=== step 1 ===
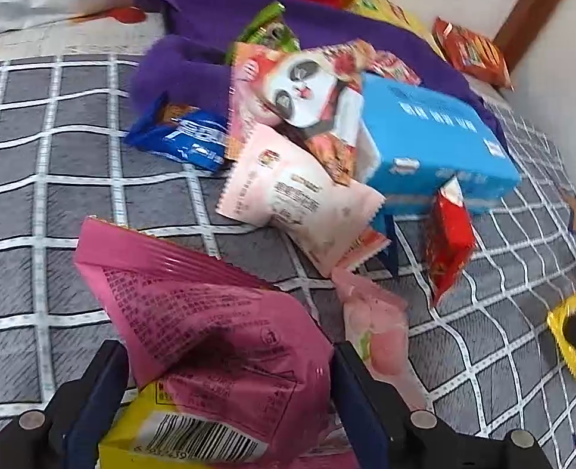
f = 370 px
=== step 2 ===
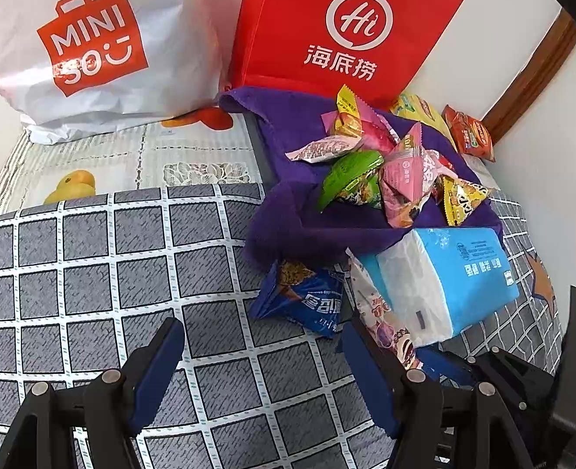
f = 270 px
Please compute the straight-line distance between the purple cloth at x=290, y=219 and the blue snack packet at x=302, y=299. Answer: 5 centimeters
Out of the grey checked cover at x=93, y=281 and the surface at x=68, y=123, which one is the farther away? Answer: the surface at x=68, y=123
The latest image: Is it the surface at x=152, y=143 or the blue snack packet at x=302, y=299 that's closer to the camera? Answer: the blue snack packet at x=302, y=299
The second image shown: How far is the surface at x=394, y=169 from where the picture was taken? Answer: 22 centimeters
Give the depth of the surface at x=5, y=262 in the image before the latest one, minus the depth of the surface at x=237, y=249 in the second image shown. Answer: -6 centimeters
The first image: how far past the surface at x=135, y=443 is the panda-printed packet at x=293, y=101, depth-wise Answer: 10 centimeters
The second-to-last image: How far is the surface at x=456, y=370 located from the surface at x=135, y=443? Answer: 17 centimeters
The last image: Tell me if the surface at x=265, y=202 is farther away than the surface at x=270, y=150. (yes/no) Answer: no
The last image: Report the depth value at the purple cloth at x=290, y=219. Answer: 18 centimeters
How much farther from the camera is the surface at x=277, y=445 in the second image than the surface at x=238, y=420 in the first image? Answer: 4 centimeters
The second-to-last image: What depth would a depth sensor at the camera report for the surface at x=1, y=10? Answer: 22 centimeters
